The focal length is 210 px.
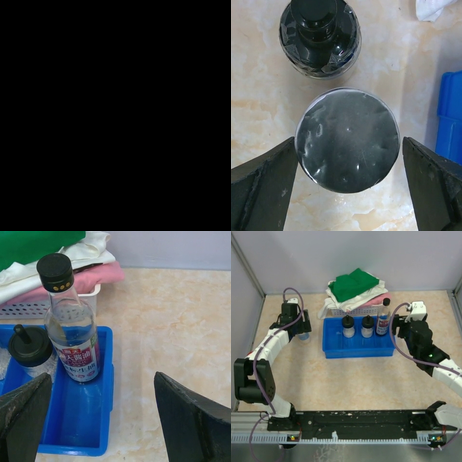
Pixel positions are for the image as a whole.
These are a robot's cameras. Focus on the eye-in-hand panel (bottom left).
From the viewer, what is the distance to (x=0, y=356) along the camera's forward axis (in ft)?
1.189

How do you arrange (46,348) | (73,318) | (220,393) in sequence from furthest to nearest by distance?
(220,393) → (46,348) → (73,318)

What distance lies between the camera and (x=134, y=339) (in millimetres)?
443

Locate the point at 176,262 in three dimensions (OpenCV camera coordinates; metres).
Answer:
(0.162, -0.225, 0.559)

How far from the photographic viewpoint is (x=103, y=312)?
1.571 ft

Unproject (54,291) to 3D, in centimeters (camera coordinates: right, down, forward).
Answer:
(-5.9, -5.2, 19.6)

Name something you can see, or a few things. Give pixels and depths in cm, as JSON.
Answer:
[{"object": "tall bottle", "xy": [72, 327], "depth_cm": 24.1}]

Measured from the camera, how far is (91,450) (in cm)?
26.2

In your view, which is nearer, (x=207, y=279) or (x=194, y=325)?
(x=194, y=325)

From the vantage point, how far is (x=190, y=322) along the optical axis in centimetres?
46.4

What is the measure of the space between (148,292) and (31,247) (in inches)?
10.87

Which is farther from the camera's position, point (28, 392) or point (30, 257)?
point (30, 257)

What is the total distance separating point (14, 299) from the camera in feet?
1.178

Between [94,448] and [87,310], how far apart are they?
17.6 centimetres

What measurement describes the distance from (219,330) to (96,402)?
30.1 cm

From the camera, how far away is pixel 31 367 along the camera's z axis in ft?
1.031

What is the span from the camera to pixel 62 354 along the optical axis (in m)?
0.280

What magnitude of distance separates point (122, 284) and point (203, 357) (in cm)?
25.7
